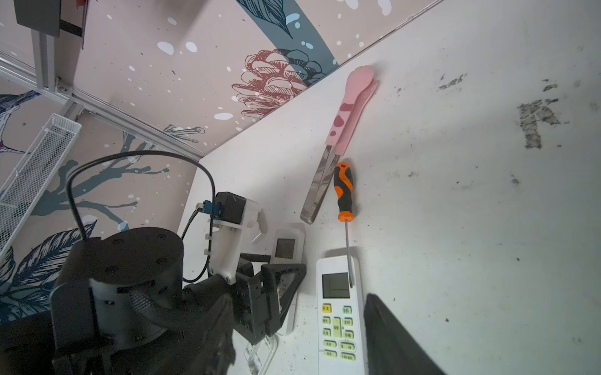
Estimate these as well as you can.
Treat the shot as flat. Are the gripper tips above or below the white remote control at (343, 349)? above
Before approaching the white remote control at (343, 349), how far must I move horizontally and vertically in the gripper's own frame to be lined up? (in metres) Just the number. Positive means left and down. [-0.046, 0.150]
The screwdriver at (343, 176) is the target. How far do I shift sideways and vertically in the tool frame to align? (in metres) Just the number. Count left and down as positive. [-0.062, 0.031]
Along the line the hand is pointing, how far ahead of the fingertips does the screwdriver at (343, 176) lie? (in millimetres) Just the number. 196
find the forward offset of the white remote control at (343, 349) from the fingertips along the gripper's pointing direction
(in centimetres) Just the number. 5.8
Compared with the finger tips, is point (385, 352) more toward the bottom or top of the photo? bottom
